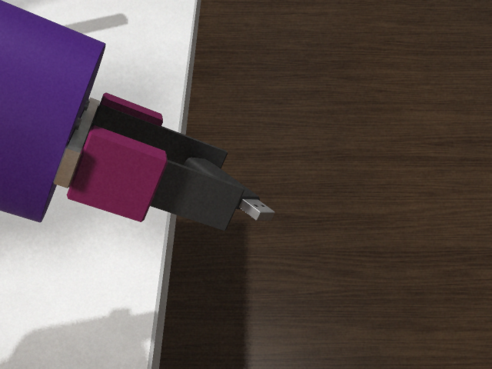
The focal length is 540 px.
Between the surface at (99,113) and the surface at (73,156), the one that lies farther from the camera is the surface at (99,113).
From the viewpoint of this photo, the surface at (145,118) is 26.8 centimetres away.
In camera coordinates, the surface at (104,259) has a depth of 34.3 centimetres.
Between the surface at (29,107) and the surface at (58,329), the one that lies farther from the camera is the surface at (58,329).
